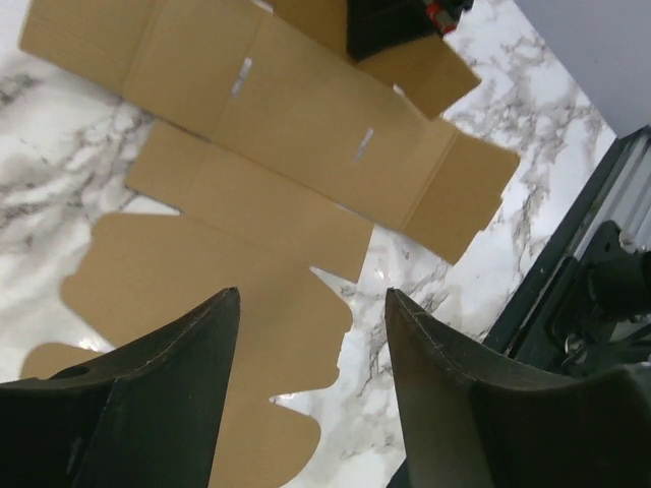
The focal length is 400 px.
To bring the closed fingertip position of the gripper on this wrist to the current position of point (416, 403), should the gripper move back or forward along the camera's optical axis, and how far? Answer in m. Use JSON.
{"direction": "back", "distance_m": 0.052}

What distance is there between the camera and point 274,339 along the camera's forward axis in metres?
0.286

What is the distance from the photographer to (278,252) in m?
0.304

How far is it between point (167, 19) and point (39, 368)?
0.234 m

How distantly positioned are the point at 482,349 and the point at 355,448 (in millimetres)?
236

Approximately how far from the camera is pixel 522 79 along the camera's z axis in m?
0.499

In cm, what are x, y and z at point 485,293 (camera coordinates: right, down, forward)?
(15.1, 4.3, 38.0)

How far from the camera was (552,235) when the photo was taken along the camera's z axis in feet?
1.461

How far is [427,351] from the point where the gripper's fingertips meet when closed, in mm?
68

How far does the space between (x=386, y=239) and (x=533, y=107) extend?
0.301 m

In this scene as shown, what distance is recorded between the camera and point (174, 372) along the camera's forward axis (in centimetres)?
8.6

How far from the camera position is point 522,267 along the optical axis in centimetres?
40.9

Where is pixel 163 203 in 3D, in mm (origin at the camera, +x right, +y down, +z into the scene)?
(-116, -32, 279)

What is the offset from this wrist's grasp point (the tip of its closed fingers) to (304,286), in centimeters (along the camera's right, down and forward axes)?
(-1.2, 1.0, 15.7)

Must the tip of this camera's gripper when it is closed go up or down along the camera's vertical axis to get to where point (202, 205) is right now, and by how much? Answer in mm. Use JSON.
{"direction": "up", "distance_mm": 50}

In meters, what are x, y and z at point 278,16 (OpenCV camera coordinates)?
(-0.035, -0.164, 0.279)

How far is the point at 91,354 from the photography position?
0.783 feet

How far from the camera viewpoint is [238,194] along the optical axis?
304 millimetres

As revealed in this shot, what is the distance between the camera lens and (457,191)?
328 mm

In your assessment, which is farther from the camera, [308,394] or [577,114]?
[577,114]

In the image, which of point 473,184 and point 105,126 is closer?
point 105,126

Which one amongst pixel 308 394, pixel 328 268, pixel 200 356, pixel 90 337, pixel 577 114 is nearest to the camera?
pixel 200 356

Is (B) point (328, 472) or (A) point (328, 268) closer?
(B) point (328, 472)

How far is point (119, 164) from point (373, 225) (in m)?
0.202

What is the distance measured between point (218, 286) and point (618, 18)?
61.4 cm

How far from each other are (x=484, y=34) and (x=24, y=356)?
0.561 metres

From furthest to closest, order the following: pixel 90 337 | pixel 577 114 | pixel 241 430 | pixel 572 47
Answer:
pixel 572 47
pixel 577 114
pixel 241 430
pixel 90 337
